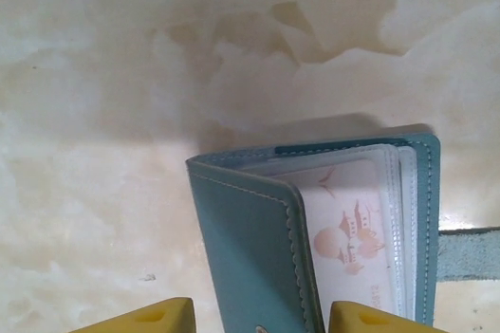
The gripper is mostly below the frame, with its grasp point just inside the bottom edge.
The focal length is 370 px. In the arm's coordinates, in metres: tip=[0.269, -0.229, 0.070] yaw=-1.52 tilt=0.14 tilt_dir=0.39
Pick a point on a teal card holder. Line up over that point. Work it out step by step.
Teal card holder: pixel (246, 244)
Spot straight below the gripper: (263, 299)
Offset right in the picture ≈ -0.005 m
Offset up in the picture ≈ 0.011 m
Picture right, in the arm's axes = (cos(yaw), sin(yaw)) = (cos(-1.52), sin(-1.52)) = (0.051, -0.999)
Picture up, in the arm's axes = (-sin(yaw), cos(yaw)) = (0.999, 0.051)
Move = offset right × picture right + offset up × picture up = -0.005 × (0.051, -0.999) + 0.011 × (0.999, 0.051) = (0.011, 0.006) m
Target = tip + move = (0.269, -0.229) + (0.011, 0.006) = (0.280, -0.223) m
Distance to move = √(0.011² + 0.006²) = 0.013 m
Lined up already (within 0.02 m)? 0.013 < 0.02, so yes
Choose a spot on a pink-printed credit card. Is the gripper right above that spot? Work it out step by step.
Pink-printed credit card: pixel (345, 227)
Spot straight below the gripper: (263, 299)
Offset right in the picture ≈ 0.027 m
Offset up in the picture ≈ 0.007 m
Picture right, in the arm's axes = (cos(yaw), sin(yaw)) = (cos(-1.52), sin(-1.52)) = (0.051, -0.999)
Picture up, in the arm's axes = (-sin(yaw), cos(yaw)) = (0.999, 0.051)
Move = offset right × picture right + offset up × picture up = 0.027 × (0.051, -0.999) + 0.007 × (0.999, 0.051) = (0.008, -0.027) m
Target = tip + move = (0.269, -0.229) + (0.008, -0.027) = (0.277, -0.256) m
Distance to move = √(0.008² + (-0.027)²) = 0.028 m
Lined up (within 0.02 m)? 0.028 ≥ 0.02, so no
